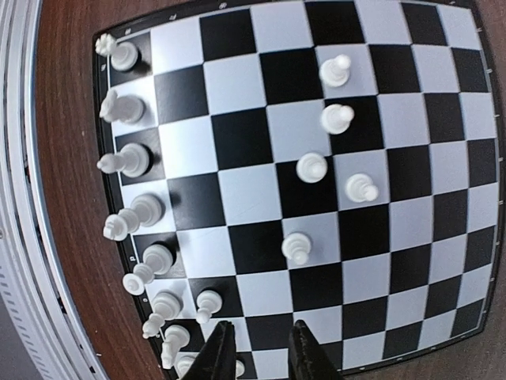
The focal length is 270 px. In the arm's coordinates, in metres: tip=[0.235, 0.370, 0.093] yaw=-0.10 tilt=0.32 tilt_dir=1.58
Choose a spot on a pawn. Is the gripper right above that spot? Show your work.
Pawn: at (207, 302)
Where the gripper would land: (264, 269)
Gap right in the picture ≈ -0.034 m
Gap up in the picture ≈ -0.021 m
Picture right, in the arm's axes = (cos(yaw), sin(yaw)) = (cos(-0.10), sin(-0.10)) = (0.995, -0.100)
Picture up, in the arm's axes = (-sin(yaw), cos(yaw)) = (0.100, 0.995)
Move = gap right × picture right + gap up × picture up = -0.034 × (0.995, -0.100) + (-0.021) × (0.100, 0.995) = (-0.036, -0.017) m
Goal = tip + move = (0.235, 0.370) + (-0.036, -0.017) = (0.199, 0.353) m
Distance to move = √((-0.036)² + (-0.017)²) = 0.040 m
Lined up (within 0.02 m)? 0.040 ≥ 0.02, so no
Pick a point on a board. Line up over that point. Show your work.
Board: at (236, 142)
Where the gripper would land: (264, 269)
Gap right in the picture ≈ -0.013 m
Gap up in the picture ≈ 0.074 m
Picture right, in the arm's axes = (cos(yaw), sin(yaw)) = (cos(-0.10), sin(-0.10)) = (0.995, -0.100)
Picture up, in the arm's axes = (-sin(yaw), cos(yaw)) = (0.100, 0.995)
Move = gap right × picture right + gap up × picture up = -0.013 × (0.995, -0.100) + 0.074 × (0.100, 0.995) = (-0.006, 0.075) m
Goal = tip + move = (0.235, 0.370) + (-0.006, 0.075) = (0.229, 0.445) m
Distance to move = √((-0.006)² + 0.075²) = 0.075 m
Lined up already (within 0.02 m)? 0.075 ≥ 0.02, so no
